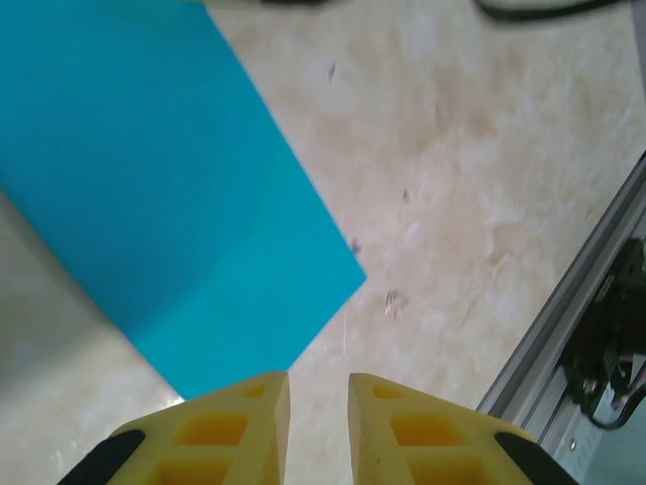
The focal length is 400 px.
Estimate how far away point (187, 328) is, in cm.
14.3
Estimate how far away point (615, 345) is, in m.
0.356
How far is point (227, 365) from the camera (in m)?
0.153
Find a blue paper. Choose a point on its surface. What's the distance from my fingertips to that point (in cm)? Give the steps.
Where the fingertips would meet: pixel (319, 391), depth ≈ 9.4 cm
Blue paper: pixel (148, 164), depth ≈ 13.5 cm
Ahead = object depth - fingertip depth = 13.5 - 9.4 = 4.1 cm
Right of the fingertips ≈ -5.8 cm
Down from the fingertips ≈ -6.2 cm
Straight-line distance = sqrt(ahead^2 + right^2 + down^2) = sqrt(4.1^2 + (-5.8)^2 + (-6.2)^2) = 9.4 cm
